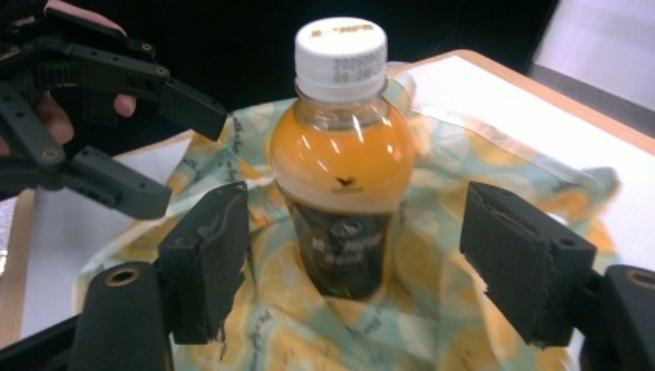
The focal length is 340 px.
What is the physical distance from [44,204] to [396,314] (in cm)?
30.4

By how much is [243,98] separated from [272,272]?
1053 millimetres

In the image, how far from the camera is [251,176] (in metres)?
0.22

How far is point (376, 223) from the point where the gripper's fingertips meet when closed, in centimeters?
3.2

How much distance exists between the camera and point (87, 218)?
0.898ft

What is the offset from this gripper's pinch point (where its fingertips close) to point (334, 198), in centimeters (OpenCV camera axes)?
(-0.6, -0.2, 1.1)

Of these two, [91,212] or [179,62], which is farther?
[179,62]

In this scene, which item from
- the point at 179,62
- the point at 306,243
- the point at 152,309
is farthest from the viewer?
the point at 179,62

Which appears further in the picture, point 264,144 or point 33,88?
point 264,144

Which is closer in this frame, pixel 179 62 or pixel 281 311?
pixel 281 311

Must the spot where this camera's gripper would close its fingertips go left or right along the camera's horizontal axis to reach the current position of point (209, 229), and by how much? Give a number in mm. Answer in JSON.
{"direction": "left", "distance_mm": 36}

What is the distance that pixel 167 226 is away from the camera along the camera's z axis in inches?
7.60

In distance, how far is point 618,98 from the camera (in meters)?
1.35

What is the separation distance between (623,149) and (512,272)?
337mm

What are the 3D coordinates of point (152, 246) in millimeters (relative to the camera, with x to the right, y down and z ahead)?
(-101, 35, 193)

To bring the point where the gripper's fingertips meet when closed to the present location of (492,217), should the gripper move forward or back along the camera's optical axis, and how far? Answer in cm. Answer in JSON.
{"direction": "back", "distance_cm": 3.0}

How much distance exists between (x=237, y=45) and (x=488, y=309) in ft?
3.48

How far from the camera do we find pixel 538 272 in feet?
0.22

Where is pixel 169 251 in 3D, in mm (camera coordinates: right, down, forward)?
(-32, 13, 68)

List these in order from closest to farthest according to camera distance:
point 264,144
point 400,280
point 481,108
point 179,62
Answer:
point 400,280, point 264,144, point 481,108, point 179,62

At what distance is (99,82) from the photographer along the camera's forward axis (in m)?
0.18

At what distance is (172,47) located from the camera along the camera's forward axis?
94.9 centimetres

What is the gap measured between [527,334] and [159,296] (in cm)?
7.6

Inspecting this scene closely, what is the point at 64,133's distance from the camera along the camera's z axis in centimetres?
20.2

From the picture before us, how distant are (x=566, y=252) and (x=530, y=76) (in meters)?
1.90

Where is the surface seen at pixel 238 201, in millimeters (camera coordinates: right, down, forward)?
(-24, 4, 91)

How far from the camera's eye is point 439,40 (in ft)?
4.54
